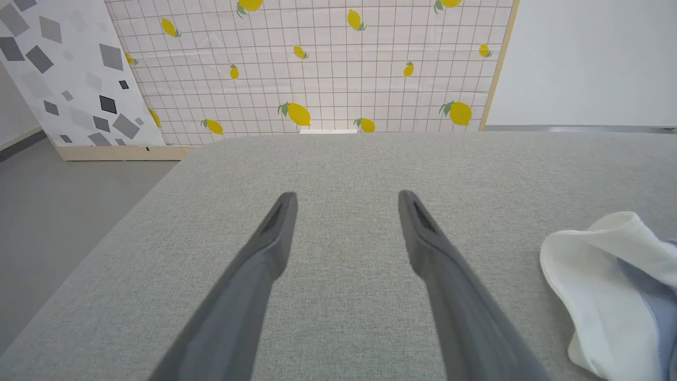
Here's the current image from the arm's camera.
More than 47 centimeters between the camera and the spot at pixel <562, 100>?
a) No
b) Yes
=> b)
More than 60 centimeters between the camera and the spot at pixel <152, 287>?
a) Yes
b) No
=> b)
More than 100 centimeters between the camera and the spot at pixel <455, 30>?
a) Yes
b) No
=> b)
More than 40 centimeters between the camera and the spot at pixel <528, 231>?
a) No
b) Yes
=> a)
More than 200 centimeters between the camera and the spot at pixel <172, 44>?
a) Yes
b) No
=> b)
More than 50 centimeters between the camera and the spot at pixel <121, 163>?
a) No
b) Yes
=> b)
